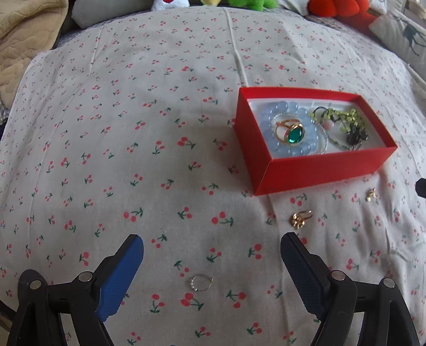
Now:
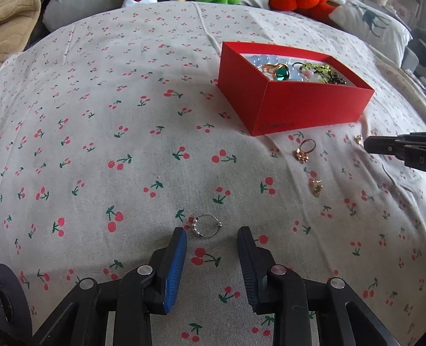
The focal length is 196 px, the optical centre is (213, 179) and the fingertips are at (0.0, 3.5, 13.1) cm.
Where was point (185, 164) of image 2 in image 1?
[187, 223]
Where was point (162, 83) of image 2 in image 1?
[178, 126]
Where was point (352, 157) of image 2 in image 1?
[354, 220]
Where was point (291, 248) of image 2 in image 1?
[261, 308]
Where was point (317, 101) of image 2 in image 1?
[326, 168]
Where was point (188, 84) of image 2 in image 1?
[203, 128]
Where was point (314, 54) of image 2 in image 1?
[341, 94]
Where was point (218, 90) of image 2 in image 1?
[234, 134]
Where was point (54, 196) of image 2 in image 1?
[80, 231]
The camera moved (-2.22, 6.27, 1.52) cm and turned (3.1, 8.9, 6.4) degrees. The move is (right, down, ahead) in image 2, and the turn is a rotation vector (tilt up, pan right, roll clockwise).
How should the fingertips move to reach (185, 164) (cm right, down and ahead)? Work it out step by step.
Same point in image 1: (187, 223)
Lens distortion: small
Corrected for the turn = (187, 223) rotated by (-3.1, -8.9, -6.4) degrees = (161, 240)
Disparity in y = 240 − 164 = 76 px
Pixels from centre = 240 − 179 = 61 px
Depth = (focal length × move down − pixels from centre × move ahead) ÷ disparity = (196 × 6.27 − 61 × 1.52) ÷ 76 = (1228.92 − 92.72) ÷ 76 = 1136.2 ÷ 76 = 15.0 cm
Right of the camera = (x − centre x) × depth ÷ focal length = (185 − 213) × 15.0 ÷ 196 = -2.1 cm
Down from the camera = (y − centre y) × depth ÷ focal length = (164 − 179) × 15.0 ÷ 196 = -1.1 cm
From the fingertips = (right, down, depth) − fingertips = (-2.1, -1.1, 15.0) − (0.0, 3.5, 13.1) = (-2.1, -4.6, 1.9) cm
Between the fingers? no
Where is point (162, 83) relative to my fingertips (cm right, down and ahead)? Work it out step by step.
Same point in image 1: (178, 126)
Lens distortion: too large to triangulate
Depth by eye ≈ 19.3 cm
Right of the camera ≈ -5.6 cm
Down from the camera ≈ -10.6 cm
From the fingertips = (right, down, depth) − fingertips = (-5.6, -10.6, 19.3) − (0.0, 3.5, 13.1) = (-5.6, -14.1, 6.2) cm
Between the fingers? no
